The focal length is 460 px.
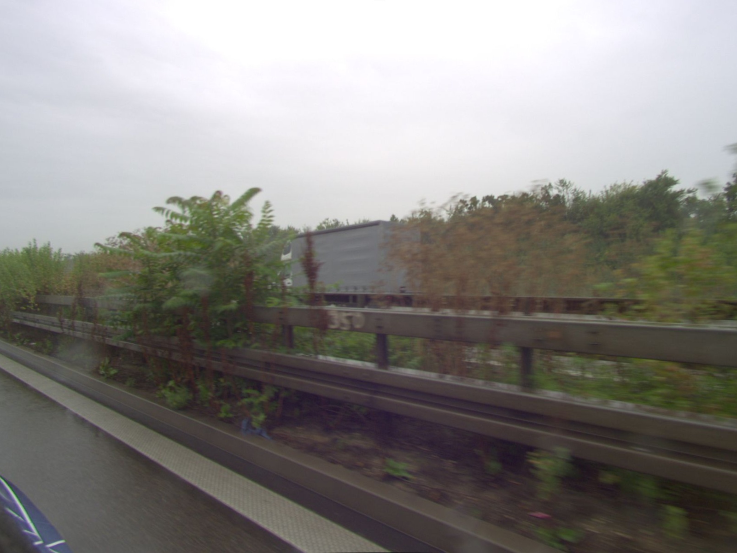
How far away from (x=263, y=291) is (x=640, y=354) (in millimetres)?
3520

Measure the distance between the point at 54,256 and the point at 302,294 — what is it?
10.7m

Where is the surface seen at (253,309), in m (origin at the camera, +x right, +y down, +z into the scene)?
(-1.15, 0.33, 4.66)

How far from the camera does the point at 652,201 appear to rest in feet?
79.9

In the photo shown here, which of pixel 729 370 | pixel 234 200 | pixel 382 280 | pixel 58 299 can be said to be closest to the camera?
pixel 729 370

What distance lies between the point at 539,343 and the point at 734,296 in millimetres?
1979

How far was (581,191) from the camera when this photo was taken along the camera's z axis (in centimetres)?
2809

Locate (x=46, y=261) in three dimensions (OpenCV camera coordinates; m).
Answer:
(-7.74, -0.35, 11.32)

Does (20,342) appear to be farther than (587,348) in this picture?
Yes

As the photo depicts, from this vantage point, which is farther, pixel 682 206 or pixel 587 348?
pixel 682 206

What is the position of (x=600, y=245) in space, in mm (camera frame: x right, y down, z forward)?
(12838, -1655, 25046)

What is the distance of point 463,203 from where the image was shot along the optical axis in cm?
427

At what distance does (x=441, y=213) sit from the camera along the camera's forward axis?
13.2ft

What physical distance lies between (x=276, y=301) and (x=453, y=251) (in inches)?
77.8

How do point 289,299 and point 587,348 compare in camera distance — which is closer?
point 587,348

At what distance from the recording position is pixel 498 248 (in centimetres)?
377

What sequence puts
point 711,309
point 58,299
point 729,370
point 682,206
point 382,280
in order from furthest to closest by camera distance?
point 682,206 → point 58,299 → point 382,280 → point 711,309 → point 729,370

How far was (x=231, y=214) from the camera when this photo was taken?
4.63m

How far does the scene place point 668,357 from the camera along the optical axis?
92.0 inches

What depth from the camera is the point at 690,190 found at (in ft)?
79.5

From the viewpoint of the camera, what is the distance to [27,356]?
9173mm

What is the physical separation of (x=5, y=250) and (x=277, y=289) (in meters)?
12.9

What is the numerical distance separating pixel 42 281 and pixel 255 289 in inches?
356
